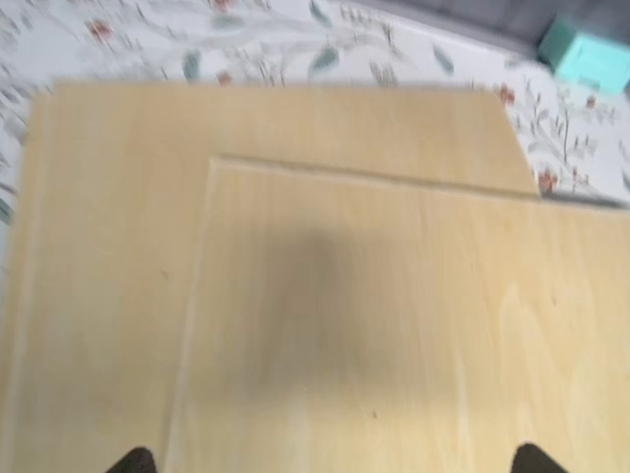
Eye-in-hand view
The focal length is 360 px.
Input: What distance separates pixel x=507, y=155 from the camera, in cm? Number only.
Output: 24.9
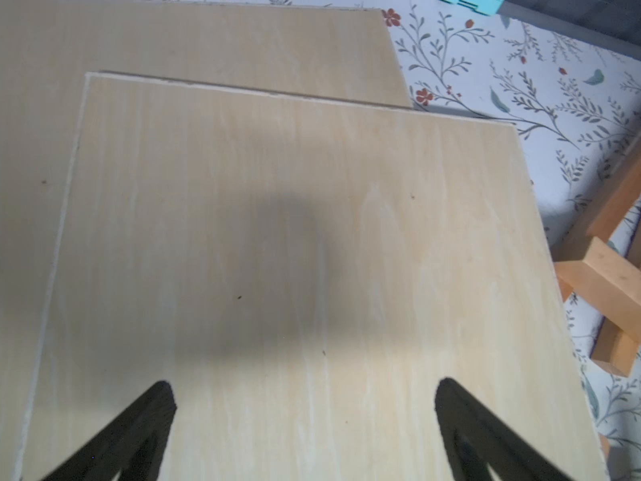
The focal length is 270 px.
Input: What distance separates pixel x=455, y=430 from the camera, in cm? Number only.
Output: 8.6
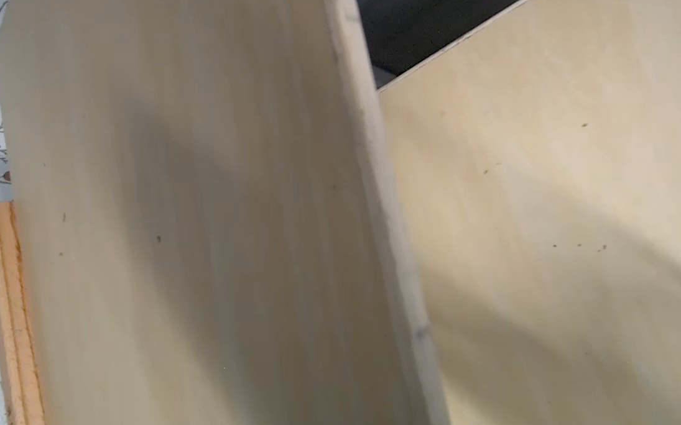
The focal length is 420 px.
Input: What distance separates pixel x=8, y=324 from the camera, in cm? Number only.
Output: 23.8
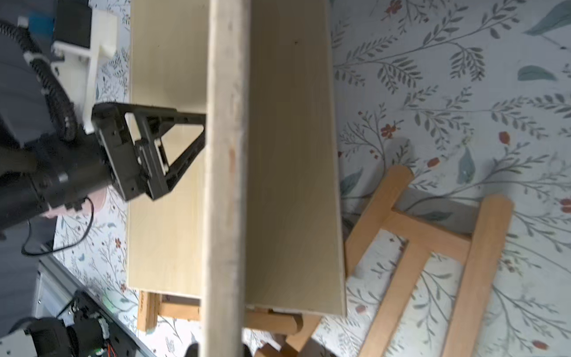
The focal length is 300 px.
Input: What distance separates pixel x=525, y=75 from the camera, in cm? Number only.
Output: 28.8
